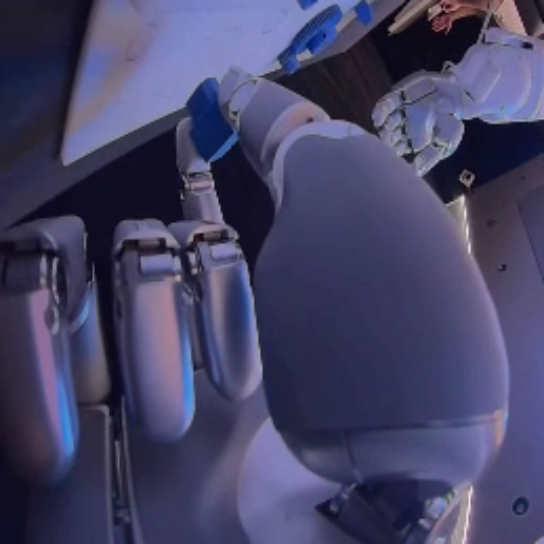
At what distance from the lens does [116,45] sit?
0.083m

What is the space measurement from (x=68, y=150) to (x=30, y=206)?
7.2 cm

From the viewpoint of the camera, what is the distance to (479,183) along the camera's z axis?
266.0cm

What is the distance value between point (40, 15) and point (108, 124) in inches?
3.86

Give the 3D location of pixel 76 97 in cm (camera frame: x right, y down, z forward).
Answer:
(-8.4, -5.5, 9.2)

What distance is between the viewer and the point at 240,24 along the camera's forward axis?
140mm

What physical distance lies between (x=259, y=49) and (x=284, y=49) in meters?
0.064

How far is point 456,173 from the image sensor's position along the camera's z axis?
2780 mm

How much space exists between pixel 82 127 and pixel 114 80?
0.030 m

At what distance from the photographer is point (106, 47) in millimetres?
79

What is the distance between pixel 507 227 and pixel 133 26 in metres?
2.909

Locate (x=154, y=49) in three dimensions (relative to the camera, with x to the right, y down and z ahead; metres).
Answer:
(-0.056, -0.080, 0.106)

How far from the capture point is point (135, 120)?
0.173 metres

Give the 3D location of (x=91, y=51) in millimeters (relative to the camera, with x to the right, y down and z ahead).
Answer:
(-66, -60, 75)

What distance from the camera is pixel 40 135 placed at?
0.100 metres

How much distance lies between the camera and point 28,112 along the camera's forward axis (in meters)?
0.080

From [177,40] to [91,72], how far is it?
0.159 ft

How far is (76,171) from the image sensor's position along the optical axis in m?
0.176
